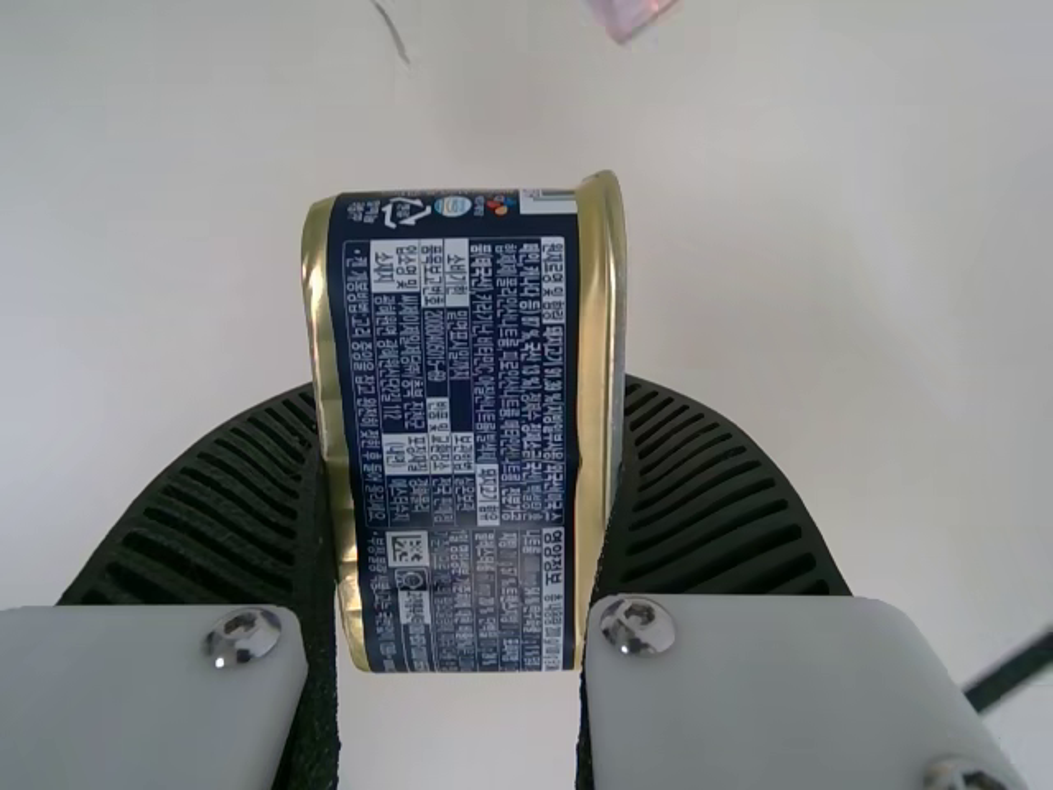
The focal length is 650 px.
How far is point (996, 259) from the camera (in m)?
0.293
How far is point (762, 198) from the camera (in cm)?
27.6
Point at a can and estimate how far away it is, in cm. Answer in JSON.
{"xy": [466, 308], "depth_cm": 9.0}
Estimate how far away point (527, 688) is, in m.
0.299
